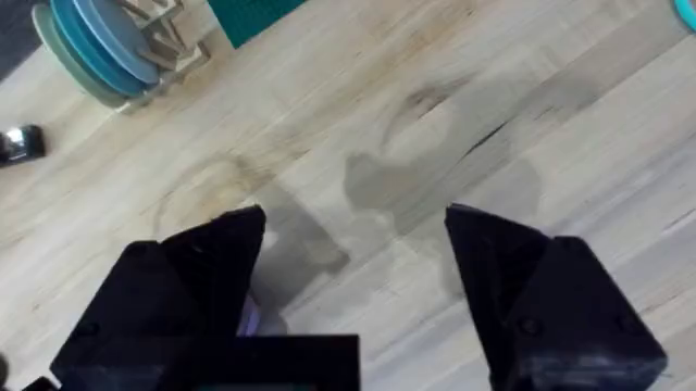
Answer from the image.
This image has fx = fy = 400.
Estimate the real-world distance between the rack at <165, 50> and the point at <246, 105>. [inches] 4.3 inches.
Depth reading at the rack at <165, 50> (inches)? 17.6 inches.
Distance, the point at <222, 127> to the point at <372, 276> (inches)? 9.5 inches.
